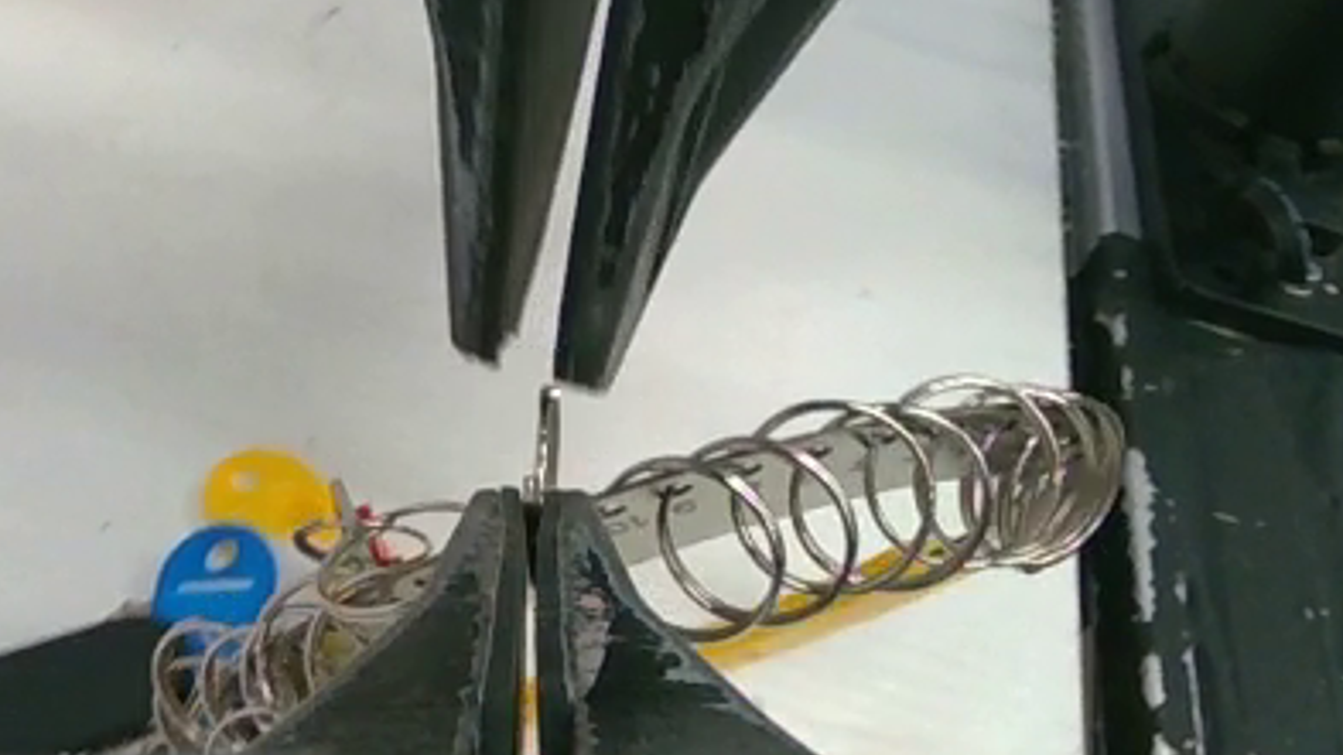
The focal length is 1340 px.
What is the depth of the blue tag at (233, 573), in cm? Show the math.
True size ≈ 2.0 cm
Opposite edges: (162, 573), (275, 573)
Size in pixels = 275 - 162 = 113 px
Depth = focal length × true size / size in pixels = 1340 × 2.0 / 113 = 23.7 cm
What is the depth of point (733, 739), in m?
0.08
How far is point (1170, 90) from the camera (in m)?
0.39
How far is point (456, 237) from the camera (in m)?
0.15
